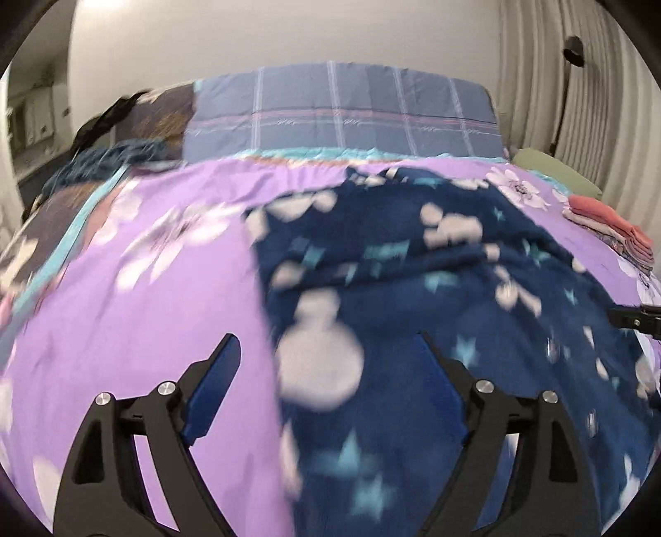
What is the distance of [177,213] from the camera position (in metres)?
0.426

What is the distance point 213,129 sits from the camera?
756 millimetres

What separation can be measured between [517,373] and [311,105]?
100.0 centimetres

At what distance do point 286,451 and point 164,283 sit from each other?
23.2 cm

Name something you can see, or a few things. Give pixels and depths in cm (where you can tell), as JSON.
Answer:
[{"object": "green cushion", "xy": [554, 174]}, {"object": "teal blanket", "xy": [108, 161]}, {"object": "dark blue fleece garment", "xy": [434, 289], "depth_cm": 21.0}, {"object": "purple flowered bedspread", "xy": [145, 310], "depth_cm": 22.6}, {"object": "plaid pillow", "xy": [343, 112], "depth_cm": 84.6}]

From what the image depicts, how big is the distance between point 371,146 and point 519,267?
0.771m

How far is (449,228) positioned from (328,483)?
262mm

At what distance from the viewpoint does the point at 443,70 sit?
0.939 m

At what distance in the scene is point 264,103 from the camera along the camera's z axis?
804 mm

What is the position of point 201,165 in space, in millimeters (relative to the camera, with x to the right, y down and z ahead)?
(-326, -269, 566)

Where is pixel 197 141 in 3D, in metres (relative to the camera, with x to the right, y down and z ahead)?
(-0.457, -0.449, 0.731)

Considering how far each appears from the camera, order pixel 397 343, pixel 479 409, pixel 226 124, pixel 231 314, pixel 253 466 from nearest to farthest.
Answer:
pixel 479 409, pixel 253 466, pixel 397 343, pixel 231 314, pixel 226 124

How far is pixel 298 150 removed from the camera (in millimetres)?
790

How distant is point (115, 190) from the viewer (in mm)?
428

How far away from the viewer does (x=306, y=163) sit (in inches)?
28.79

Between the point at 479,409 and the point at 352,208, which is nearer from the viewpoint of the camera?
the point at 479,409

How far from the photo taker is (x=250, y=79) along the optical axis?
805mm

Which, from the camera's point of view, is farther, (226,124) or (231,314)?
(226,124)
